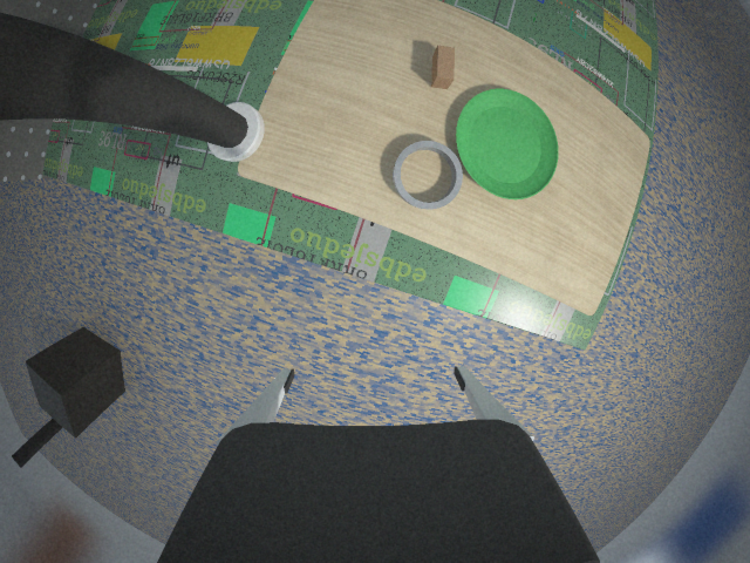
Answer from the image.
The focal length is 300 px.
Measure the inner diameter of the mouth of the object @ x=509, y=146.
16.5 centimeters.
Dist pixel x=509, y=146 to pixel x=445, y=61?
15.3 centimeters.
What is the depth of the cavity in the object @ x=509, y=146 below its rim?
1.4 centimeters.
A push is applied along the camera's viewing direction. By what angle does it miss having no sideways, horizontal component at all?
15 deg.
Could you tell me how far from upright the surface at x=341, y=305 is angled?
90 deg.
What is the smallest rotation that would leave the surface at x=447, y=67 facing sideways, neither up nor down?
90 deg.
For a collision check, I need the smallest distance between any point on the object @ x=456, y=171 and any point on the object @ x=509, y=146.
0.5 centimeters.
